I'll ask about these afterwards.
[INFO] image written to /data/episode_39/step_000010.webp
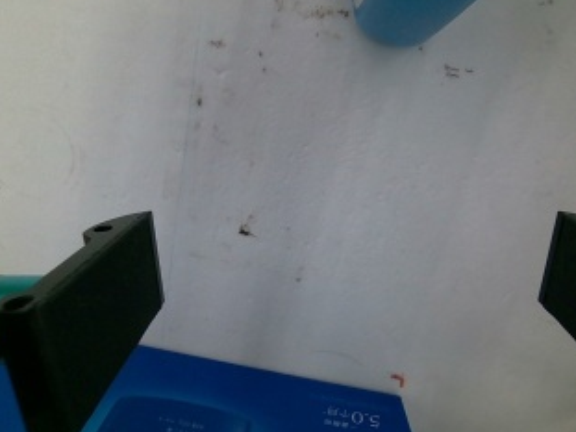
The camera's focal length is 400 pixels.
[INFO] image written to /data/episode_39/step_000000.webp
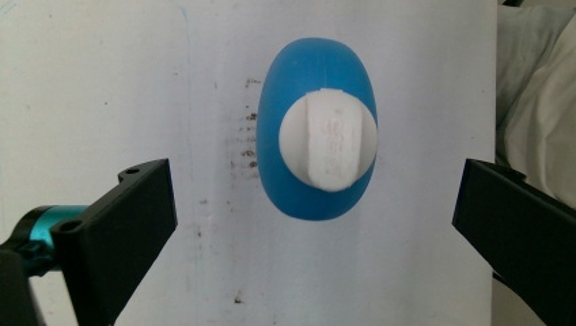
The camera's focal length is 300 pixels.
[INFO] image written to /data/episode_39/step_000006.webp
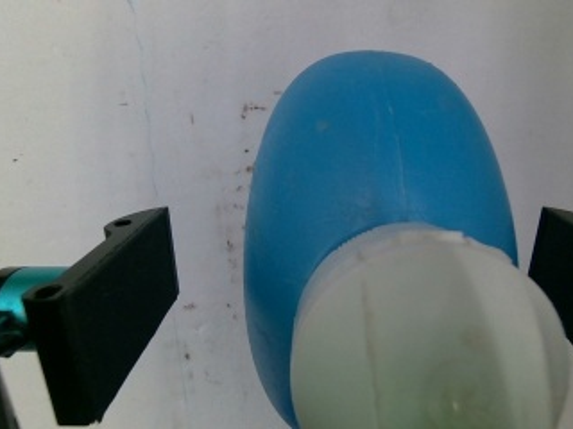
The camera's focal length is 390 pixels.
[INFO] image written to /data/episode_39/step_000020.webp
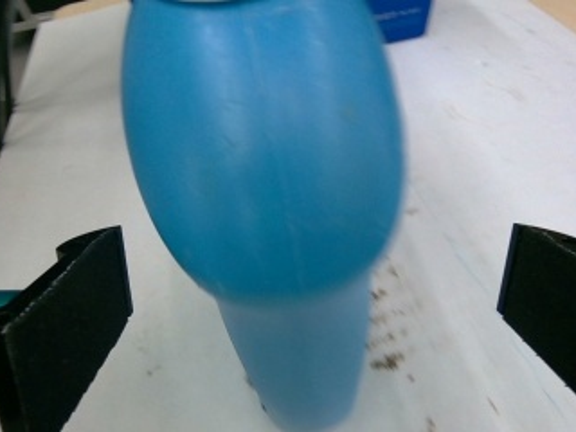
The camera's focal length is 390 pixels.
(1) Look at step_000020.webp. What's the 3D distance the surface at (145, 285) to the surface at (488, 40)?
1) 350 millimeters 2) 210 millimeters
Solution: 1
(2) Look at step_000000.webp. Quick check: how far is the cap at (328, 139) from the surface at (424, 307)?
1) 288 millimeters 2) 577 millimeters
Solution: 1
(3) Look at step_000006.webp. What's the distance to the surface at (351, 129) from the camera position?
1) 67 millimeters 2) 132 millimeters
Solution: 1
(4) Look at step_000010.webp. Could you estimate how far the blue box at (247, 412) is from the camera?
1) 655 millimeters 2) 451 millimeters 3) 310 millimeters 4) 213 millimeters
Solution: 4
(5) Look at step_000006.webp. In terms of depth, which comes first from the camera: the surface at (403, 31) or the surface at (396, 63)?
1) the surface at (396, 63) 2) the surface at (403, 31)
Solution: 1
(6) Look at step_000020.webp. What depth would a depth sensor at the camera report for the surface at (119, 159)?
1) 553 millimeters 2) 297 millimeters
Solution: 2
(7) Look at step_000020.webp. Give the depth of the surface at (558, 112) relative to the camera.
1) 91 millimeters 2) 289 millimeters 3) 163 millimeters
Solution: 2
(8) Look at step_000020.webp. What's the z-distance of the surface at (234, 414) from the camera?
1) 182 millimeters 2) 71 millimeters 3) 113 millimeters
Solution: 1
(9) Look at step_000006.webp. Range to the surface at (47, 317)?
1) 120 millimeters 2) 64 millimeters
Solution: 2
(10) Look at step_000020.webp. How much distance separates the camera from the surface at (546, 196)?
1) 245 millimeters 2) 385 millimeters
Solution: 1
